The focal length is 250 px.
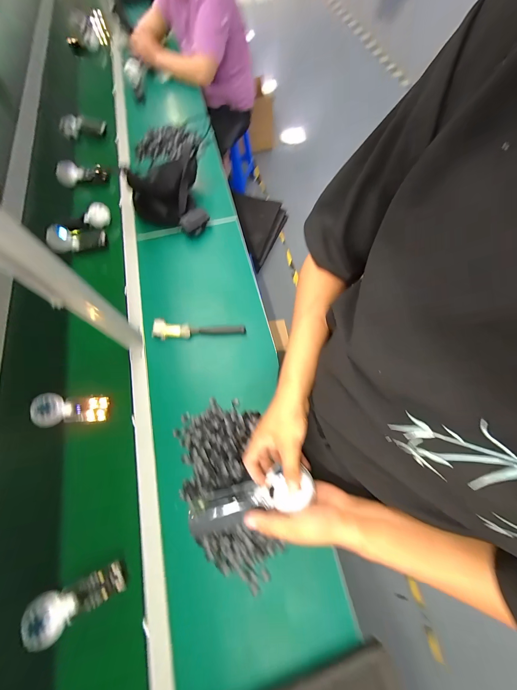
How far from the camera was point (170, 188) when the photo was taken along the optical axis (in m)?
0.805

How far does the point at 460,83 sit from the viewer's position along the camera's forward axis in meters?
0.161

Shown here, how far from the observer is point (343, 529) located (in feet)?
0.982

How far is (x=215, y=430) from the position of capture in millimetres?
599

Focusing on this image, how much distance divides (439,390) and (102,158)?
4.173ft

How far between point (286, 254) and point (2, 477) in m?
1.638

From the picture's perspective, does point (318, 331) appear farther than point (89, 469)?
No

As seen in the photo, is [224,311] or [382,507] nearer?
[382,507]

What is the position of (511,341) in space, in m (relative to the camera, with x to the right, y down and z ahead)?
(0.147, -0.002, 0.146)

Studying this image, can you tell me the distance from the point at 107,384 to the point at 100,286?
36.7 centimetres

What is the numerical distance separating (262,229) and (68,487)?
155.8 centimetres

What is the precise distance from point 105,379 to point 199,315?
44.7 centimetres

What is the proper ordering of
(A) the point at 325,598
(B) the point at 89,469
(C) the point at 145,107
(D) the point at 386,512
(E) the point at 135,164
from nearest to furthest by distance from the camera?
1. (D) the point at 386,512
2. (A) the point at 325,598
3. (B) the point at 89,469
4. (E) the point at 135,164
5. (C) the point at 145,107

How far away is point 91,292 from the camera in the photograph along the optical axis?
0.505 m

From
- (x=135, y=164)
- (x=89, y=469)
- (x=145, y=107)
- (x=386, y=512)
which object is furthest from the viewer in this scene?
(x=145, y=107)

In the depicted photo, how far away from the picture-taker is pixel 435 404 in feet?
0.610

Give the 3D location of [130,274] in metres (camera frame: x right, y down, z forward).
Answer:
(-0.405, -0.222, 0.792)

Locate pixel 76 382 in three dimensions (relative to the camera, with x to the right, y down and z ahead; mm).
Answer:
(-631, 130, 869)

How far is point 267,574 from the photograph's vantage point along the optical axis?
50.7 cm

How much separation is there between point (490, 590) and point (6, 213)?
28.46 inches

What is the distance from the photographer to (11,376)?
2.471 feet

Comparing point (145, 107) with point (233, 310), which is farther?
point (145, 107)

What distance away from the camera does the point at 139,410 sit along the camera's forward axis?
65.0cm
